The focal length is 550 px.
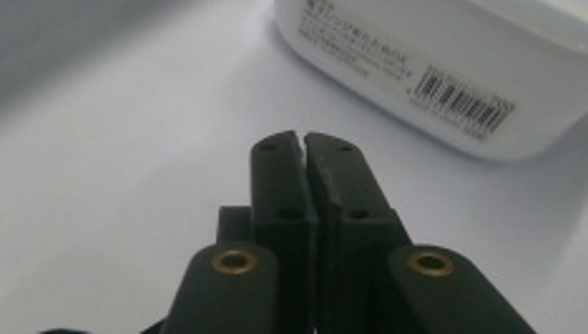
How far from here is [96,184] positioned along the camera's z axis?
0.150 m

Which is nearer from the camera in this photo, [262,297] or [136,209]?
[262,297]

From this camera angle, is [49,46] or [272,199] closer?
[272,199]

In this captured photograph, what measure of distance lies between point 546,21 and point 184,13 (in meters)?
0.118

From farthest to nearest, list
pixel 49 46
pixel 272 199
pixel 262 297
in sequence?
pixel 49 46 > pixel 272 199 > pixel 262 297

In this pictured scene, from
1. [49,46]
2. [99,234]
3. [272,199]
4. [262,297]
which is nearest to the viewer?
[262,297]

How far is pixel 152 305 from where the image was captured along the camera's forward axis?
0.440 ft

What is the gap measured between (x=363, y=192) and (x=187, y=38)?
0.381 feet

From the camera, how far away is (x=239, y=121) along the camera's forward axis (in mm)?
173

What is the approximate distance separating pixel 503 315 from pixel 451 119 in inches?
4.48

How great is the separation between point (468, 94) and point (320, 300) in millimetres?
98

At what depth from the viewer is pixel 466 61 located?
0.157 meters

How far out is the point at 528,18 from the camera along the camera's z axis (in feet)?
0.449

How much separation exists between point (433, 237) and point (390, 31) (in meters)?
0.062

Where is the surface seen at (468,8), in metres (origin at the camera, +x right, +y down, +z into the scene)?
(0.045, -0.041, 0.145)

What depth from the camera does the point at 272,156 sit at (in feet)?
0.364

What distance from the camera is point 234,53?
0.190m

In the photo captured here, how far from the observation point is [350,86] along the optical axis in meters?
0.185

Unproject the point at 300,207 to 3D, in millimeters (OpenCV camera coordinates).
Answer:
(1, 7, 91)

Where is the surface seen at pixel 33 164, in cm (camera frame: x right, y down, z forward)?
(-7.3, -0.1, 14.9)

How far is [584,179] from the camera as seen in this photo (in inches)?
7.55

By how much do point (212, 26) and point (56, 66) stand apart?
55 mm
